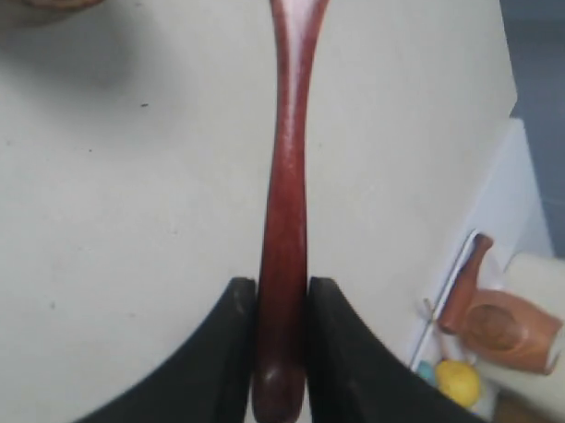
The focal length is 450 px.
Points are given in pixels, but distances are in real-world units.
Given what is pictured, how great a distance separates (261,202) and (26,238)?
0.157 meters

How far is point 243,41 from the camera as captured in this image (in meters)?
0.292

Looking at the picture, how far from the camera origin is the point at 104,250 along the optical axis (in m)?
0.260

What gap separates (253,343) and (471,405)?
1.976 feet

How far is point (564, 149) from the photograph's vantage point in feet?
3.599

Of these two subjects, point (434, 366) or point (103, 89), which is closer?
point (103, 89)

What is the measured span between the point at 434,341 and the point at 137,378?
0.428 m

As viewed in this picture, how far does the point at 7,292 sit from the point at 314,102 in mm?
239

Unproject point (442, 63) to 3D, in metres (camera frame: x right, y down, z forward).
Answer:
(0.172, -0.160, 0.484)

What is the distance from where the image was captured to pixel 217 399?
0.220 ft

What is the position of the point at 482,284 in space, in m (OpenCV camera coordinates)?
(0.286, 0.104, 0.660)

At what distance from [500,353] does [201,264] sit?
491 millimetres

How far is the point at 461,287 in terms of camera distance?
59.3cm

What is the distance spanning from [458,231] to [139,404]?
59.4 cm

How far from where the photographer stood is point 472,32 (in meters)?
0.517

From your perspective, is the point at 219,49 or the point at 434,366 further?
the point at 434,366

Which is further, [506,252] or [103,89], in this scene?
[506,252]

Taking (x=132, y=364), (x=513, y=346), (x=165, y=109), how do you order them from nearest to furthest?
(x=165, y=109) → (x=132, y=364) → (x=513, y=346)

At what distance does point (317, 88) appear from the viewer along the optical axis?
353 mm

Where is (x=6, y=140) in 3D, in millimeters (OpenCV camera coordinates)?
(-127, -33, 212)

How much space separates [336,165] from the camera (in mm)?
394

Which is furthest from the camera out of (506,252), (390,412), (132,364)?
(506,252)

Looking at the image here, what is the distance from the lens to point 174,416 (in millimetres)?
62
